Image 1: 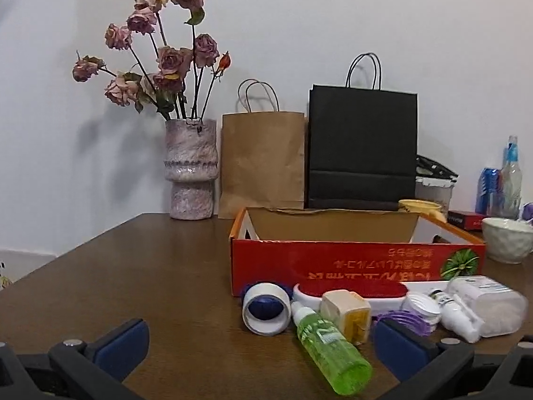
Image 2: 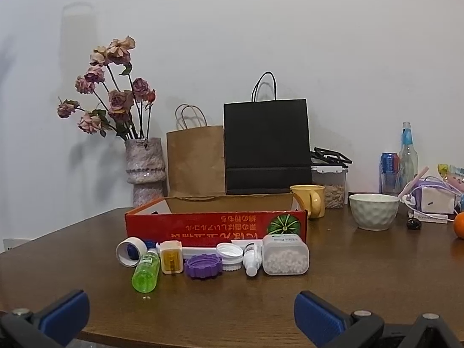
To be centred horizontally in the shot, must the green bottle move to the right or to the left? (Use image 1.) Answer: Left.
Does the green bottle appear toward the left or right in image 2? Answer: Left.
